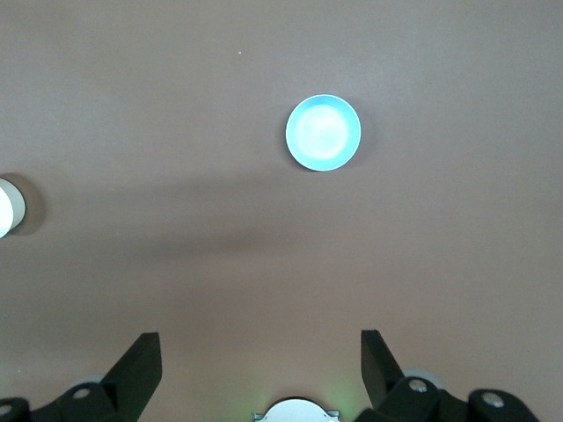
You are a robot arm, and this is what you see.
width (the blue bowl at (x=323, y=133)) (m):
0.126
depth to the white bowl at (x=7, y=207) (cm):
58.5
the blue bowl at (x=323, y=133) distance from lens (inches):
22.8
